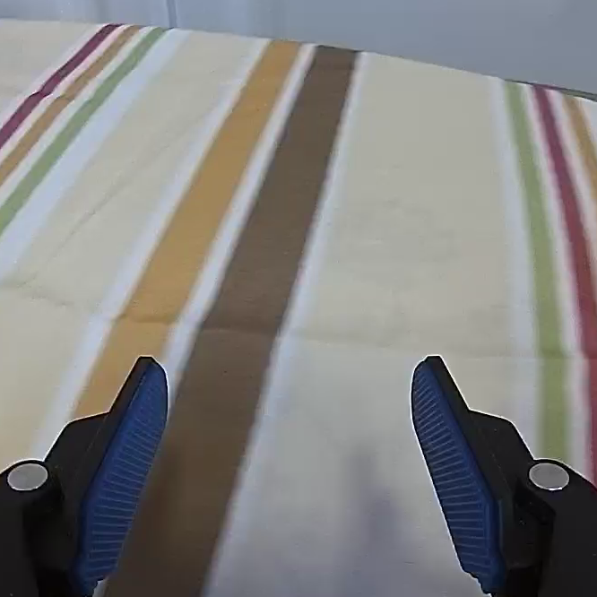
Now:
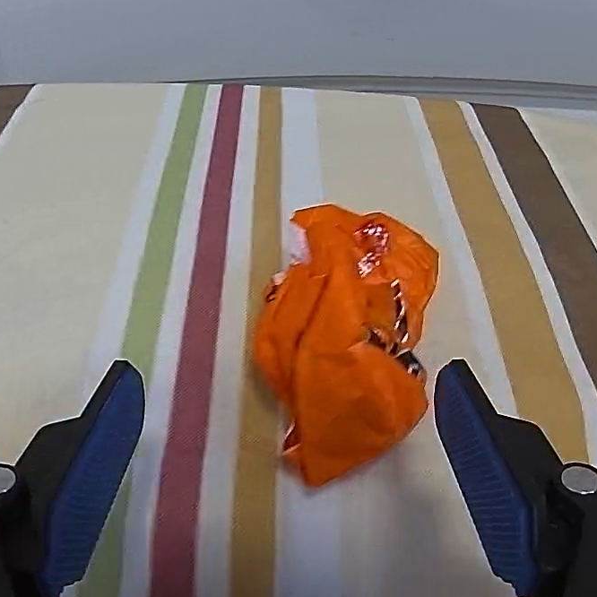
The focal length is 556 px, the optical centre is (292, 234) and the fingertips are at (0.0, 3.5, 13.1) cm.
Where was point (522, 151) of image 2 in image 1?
out of view
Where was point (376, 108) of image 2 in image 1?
out of view
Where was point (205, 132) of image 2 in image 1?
[533, 122]
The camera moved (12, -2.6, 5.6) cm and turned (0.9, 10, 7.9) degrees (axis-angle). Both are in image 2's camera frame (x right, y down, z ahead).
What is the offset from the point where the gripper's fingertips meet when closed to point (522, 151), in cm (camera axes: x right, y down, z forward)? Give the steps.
Match in image 1: out of view, so can't triangulate
Depth ≈ 26.9 cm
Right of the camera ≈ 11.9 cm
Down from the camera ≈ -4.3 cm
From the fingertips = (right, down, depth) - fingertips = (11.9, -4.3, 26.9) - (0.0, 3.5, 13.1) = (11.9, -7.8, 13.8) cm
Between the fingers? no
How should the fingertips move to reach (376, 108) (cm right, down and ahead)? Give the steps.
Match in image 1: out of view, so can't triangulate
Depth ≈ 28.9 cm
Right of the camera ≈ 4.5 cm
Down from the camera ≈ -6.7 cm
From the fingertips = (right, down, depth) - fingertips = (4.5, -6.7, 28.9) - (0.0, 3.5, 13.1) = (4.5, -10.2, 15.8) cm
Between the fingers? no
